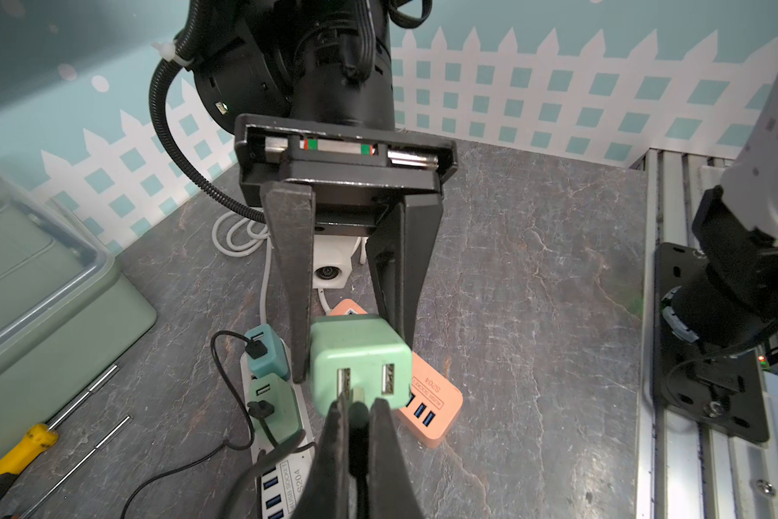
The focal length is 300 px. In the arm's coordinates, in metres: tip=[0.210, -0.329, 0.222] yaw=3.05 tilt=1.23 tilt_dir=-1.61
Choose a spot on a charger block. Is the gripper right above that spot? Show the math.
Charger block: at (359, 361)
Going straight down, the gripper lands at: (400, 504)
Gap right in the picture ≈ -0.001 m
Gap up in the picture ≈ 0.024 m
Picture right, in the arm's axes = (cos(yaw), sin(yaw)) = (cos(3.05), sin(3.05)) = (-0.996, 0.091)
Picture up, in the arm's axes = (-sin(yaw), cos(yaw)) = (-0.091, -0.996)
Move = gap right · picture right + gap up · picture up = -0.001 · (-0.996, 0.091) + 0.024 · (-0.091, -0.996) = (-0.001, -0.024) m
Target = tip + move = (0.210, -0.329) + (-0.001, -0.024) = (0.209, -0.353) m
Distance to move = √((-0.001)² + (-0.024)²) = 0.024 m
Lined up (within 0.02 m)? 0.024 ≥ 0.02, so no
